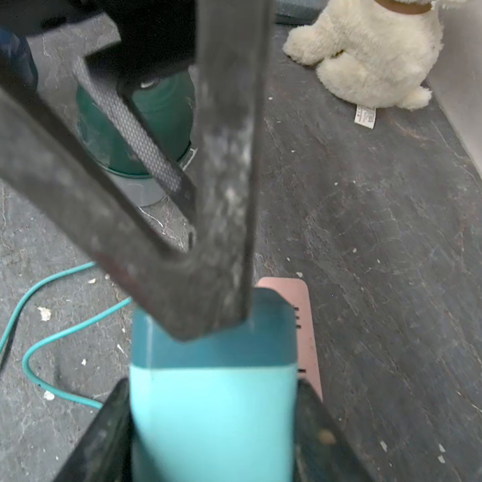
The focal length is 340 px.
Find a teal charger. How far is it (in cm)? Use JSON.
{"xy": [211, 397], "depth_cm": 7.4}
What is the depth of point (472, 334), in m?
0.337
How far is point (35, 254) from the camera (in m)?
0.271
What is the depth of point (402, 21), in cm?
35.6
